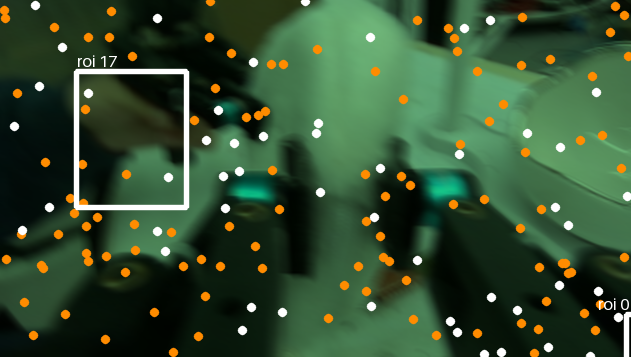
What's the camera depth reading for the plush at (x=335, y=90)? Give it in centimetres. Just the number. 10.4
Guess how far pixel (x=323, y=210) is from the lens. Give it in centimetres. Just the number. 10.3
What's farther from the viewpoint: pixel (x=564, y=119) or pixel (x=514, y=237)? pixel (x=564, y=119)
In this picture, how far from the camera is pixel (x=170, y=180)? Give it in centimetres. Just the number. 38.3
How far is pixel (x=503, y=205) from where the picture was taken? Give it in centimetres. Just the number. 23.6
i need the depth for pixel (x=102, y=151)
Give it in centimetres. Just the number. 28.7
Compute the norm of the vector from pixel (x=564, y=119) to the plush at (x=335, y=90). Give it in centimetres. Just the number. 20.6
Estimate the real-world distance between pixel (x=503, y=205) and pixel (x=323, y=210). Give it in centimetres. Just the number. 19.0
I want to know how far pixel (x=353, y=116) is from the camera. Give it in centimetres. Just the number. 10.4
